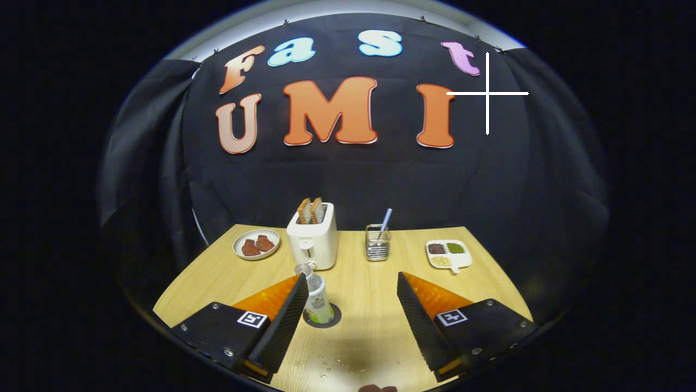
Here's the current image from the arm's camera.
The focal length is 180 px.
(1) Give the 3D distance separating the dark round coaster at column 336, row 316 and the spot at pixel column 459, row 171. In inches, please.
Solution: In the real scene, the dark round coaster at column 336, row 316 and the spot at pixel column 459, row 171 are separated by 27.2in, point to point.
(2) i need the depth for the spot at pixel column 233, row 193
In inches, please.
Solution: In this image, the depth of the spot at pixel column 233, row 193 is roughly 30.4in.
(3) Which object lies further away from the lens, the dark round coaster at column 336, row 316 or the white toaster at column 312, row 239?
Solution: Of the dark round coaster at column 336, row 316 and the white toaster at column 312, row 239, the one with the larger depth is the white toaster.
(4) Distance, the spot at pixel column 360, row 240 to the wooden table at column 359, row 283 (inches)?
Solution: The distance separating the spot at pixel column 360, row 240 and the wooden table at column 359, row 283 is roughly 9.2in.
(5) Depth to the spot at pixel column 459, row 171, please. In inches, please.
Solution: The range from the camera to the spot at pixel column 459, row 171 is 23.8in.
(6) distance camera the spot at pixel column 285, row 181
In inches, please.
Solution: Measured from the camera, the spot at pixel column 285, row 181 is 27.6in away.
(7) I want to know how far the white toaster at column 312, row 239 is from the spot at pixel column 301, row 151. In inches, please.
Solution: A string stretched from the white toaster at column 312, row 239 to the spot at pixel column 301, row 151 would measure 15.8in.
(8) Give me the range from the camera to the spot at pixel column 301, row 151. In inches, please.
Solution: Relative to the camera, the spot at pixel column 301, row 151 sits at a depth of 25.1in.
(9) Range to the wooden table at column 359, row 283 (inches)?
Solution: The wooden table at column 359, row 283 lies at roughly 17.7in from the camera.
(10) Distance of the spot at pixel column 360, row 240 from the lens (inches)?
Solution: The distance between the lens and the spot at pixel column 360, row 240 is 26.2in.
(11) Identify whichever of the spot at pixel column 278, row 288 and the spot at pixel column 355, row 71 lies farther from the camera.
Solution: Between the spot at pixel column 278, row 288 and the spot at pixel column 355, row 71, the one lying at greater depth is the spot at pixel column 355, row 71.
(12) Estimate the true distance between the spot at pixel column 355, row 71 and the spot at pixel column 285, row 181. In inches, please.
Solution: The segment joining the spot at pixel column 355, row 71 and the spot at pixel column 285, row 181 has a length of 23.0in.
